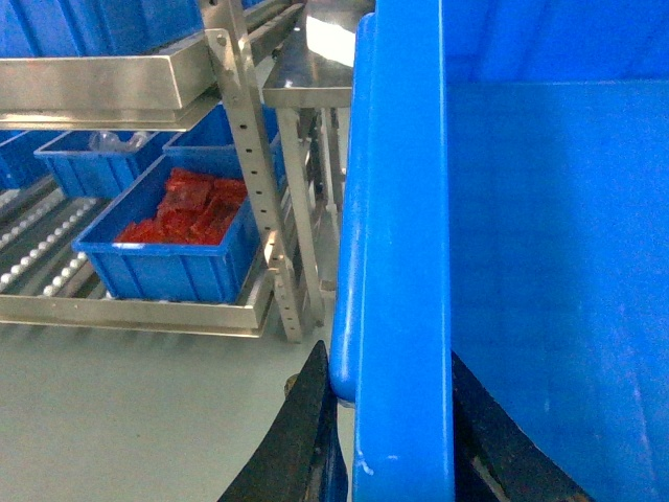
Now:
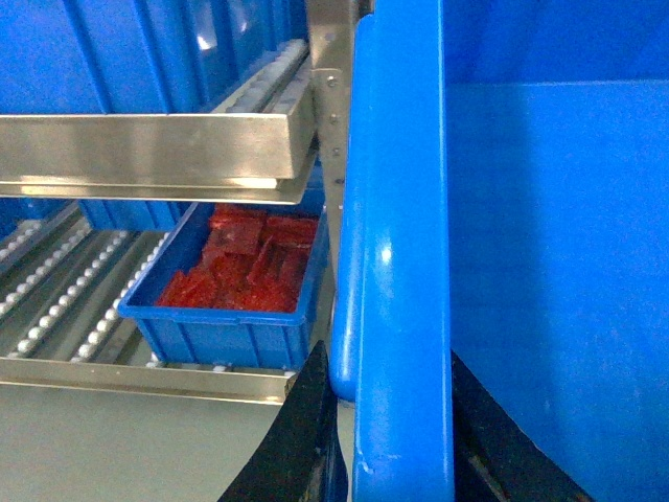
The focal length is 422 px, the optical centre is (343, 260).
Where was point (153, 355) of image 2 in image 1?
[107, 292]
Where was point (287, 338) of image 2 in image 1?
[217, 270]
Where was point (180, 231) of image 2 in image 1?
[134, 189]
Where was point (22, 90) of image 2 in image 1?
out of view
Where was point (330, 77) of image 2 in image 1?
[219, 36]
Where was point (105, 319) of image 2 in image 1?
[68, 267]
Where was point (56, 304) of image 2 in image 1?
[27, 256]
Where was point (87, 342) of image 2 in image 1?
[51, 284]
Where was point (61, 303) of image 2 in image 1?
[31, 255]
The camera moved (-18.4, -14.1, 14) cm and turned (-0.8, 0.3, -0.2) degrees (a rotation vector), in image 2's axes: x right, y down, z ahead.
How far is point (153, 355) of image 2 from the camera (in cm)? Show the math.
Same point in image 1: (107, 292)
Lens distortion: small
Corrected for the turn = (107, 292) rotated by (0.8, -0.3, 0.2) degrees = (104, 285)
Disparity in y = 285 - 355 = -70 px
Pixels from centre = 285 - 260 = 25 px
Depth = (focal length × move down - pixels from centre × move ahead) / disparity = (422 × (-14.1) - 25 × 14) / (-70) = (-5950.2 - 350) / (-70) = -6300.2 / (-70) = 90.0 cm
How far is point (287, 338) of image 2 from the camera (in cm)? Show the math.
Same point in image 1: (217, 270)
Lens distortion: small
Corrected for the turn = (217, 270) rotated by (0.8, -0.3, 0.2) degrees = (215, 264)
Disparity in y = 264 - 338 = -74 px
Pixels from centre = 264 - 260 = 4 px
Depth = (focal length × move down - pixels from centre × move ahead) / disparity = (422 × (-14.1) - 4 × 14) / (-74) = (-5950.2 - 56) / (-74) = -6006.2 / (-74) = 81.2 cm
